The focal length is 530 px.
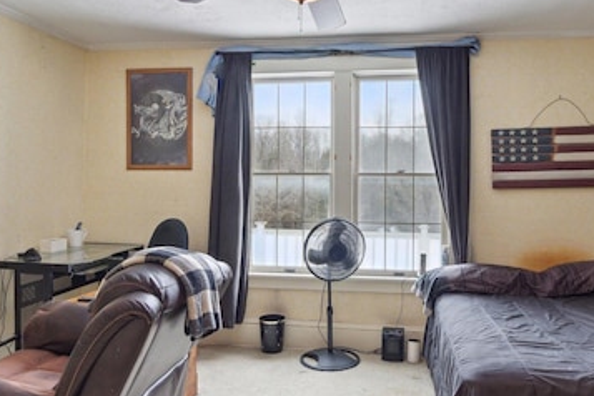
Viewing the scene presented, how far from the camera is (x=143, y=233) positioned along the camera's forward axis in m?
4.50

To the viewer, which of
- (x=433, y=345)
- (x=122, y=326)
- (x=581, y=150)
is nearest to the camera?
(x=122, y=326)

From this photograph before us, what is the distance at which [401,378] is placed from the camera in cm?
354

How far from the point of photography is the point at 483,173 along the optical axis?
3.99m

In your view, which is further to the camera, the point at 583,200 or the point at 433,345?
the point at 583,200

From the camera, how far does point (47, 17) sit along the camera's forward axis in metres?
3.83

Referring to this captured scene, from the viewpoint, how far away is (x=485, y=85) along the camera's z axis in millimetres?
3989

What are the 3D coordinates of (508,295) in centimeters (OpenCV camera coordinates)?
(140, 65, 343)

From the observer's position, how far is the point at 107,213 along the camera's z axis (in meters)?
4.55

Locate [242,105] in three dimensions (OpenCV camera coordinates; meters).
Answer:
(-0.42, -0.72, 4.25)

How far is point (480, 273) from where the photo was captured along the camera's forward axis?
11.5 feet

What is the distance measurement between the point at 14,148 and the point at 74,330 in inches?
70.1

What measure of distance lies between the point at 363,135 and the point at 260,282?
145 centimetres

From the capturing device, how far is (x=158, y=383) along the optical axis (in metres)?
2.27

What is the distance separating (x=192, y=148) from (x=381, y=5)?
6.24 ft

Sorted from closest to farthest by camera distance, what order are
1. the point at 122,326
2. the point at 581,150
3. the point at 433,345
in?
the point at 122,326
the point at 433,345
the point at 581,150

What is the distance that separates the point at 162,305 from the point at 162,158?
2753mm

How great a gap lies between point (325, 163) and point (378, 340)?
147 cm

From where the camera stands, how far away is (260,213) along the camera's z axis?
4467 millimetres

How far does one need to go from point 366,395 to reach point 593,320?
1384 millimetres

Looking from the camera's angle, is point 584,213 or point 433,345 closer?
point 433,345

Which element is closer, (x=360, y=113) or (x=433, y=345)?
(x=433, y=345)

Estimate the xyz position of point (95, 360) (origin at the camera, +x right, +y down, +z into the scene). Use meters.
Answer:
(-0.67, 0.54, 1.78)
